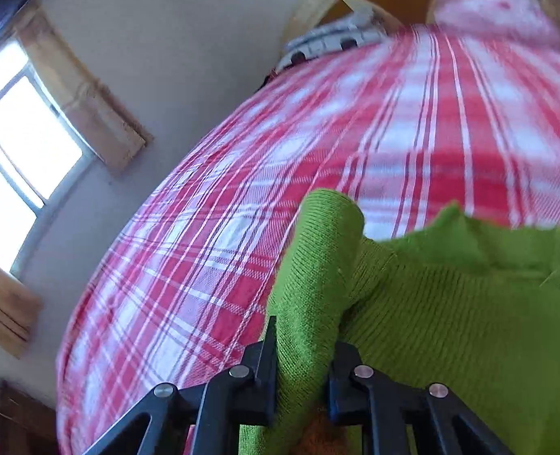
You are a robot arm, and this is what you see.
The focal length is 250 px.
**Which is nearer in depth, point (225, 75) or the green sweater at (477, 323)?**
green sweater at (477, 323)

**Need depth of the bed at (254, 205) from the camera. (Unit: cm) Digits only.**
30.6

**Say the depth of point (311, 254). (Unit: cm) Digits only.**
10.9

